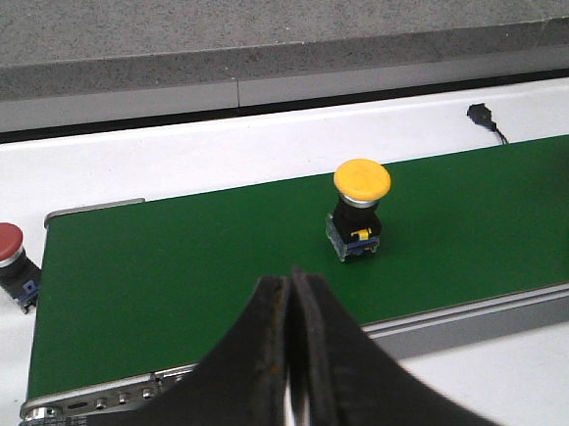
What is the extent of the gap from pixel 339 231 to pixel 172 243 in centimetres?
13.2

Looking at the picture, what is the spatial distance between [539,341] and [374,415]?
39.5 cm

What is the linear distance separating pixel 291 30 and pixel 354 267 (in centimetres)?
31.1

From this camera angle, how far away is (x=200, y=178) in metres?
0.519

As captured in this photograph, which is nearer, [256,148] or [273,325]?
[273,325]

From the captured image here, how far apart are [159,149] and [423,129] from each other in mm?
313

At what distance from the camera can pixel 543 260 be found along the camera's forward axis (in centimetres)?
36.6

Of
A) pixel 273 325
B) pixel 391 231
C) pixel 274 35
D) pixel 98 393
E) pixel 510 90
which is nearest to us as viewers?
pixel 273 325

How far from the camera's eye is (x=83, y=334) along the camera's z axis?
32.5 cm

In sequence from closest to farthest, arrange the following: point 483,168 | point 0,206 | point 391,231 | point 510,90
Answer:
point 391,231
point 483,168
point 0,206
point 510,90

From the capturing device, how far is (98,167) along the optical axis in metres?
0.526

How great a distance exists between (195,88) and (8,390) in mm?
349

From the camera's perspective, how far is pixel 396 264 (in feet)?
1.191

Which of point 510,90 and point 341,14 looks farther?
point 510,90

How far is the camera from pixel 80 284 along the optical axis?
35.1 cm

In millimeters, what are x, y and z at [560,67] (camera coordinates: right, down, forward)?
(371, -197, 644)

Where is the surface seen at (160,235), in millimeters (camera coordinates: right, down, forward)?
(-98, 18, 381)

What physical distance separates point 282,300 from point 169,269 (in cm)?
27.2

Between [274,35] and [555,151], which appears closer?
[555,151]

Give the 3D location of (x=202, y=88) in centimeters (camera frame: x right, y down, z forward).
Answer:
(-9.5, -14.5, 55.5)

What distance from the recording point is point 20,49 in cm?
50.3

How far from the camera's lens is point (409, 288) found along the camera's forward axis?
0.350m

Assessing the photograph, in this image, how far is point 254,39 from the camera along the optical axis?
0.528 meters
